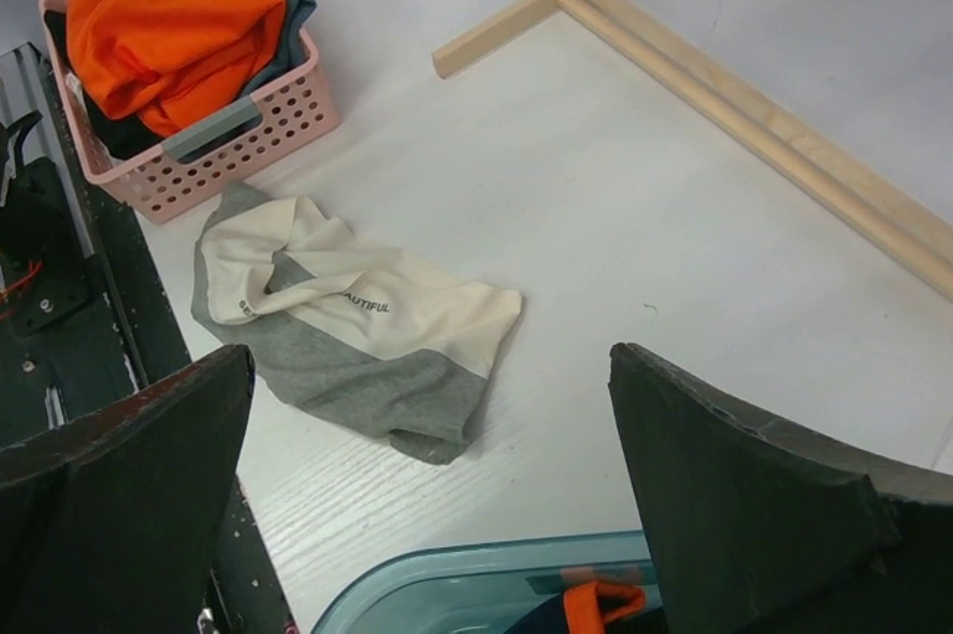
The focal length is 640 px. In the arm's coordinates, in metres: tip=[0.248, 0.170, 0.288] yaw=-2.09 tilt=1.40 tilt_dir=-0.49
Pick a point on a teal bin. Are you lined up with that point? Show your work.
Teal bin: pixel (448, 590)
Going straight down, the gripper lands at: (515, 530)
Error right in the picture: about -0.032 m
Error up in the picture: about -0.038 m
Picture right, in the arm's axes = (cos(yaw), sin(yaw)) = (cos(-2.09), sin(-2.09)) = (-0.496, -0.868)
Picture up, in the arm's axes = (-sin(yaw), cos(yaw)) = (0.868, -0.496)
Move = error right * picture right + error up * picture up = -0.032 * (-0.496, -0.868) + (-0.038) * (0.868, -0.496) = (-0.017, 0.047) m
Target = tip + move = (0.248, 0.170) + (-0.017, 0.047) = (0.231, 0.217) m
Length of the move = sqrt((-0.017)^2 + 0.047^2) = 0.050 m
Lined up (within 0.02 m)? 0.050 >= 0.02, so no
